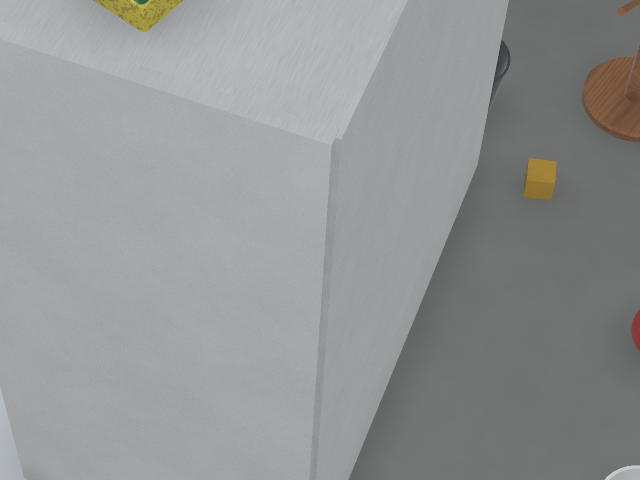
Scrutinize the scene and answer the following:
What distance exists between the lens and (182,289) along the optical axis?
110.1 cm

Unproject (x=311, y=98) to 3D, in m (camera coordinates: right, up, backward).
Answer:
(-0.005, 0.083, -0.932)

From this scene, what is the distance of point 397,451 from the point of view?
1.505m

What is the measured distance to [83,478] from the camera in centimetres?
142.7

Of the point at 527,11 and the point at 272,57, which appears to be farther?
the point at 527,11

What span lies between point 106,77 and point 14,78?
2.78 inches

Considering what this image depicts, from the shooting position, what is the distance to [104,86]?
948mm

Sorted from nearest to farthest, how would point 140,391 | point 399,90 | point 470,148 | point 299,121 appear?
1. point 299,121
2. point 399,90
3. point 140,391
4. point 470,148

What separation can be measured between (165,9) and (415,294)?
2.070ft

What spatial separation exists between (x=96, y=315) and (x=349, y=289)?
194 millimetres

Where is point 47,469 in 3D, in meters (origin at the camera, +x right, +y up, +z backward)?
(-0.246, -0.207, -1.441)

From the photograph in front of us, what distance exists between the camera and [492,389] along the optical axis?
1547 mm

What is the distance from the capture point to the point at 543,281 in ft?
5.319

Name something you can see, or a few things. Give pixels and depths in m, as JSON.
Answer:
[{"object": "cube", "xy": [539, 179], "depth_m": 1.659}]

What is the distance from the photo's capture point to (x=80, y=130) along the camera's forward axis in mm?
994

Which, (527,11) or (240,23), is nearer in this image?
(240,23)

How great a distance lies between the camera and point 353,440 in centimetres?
142.8

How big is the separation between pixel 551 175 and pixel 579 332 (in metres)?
0.176
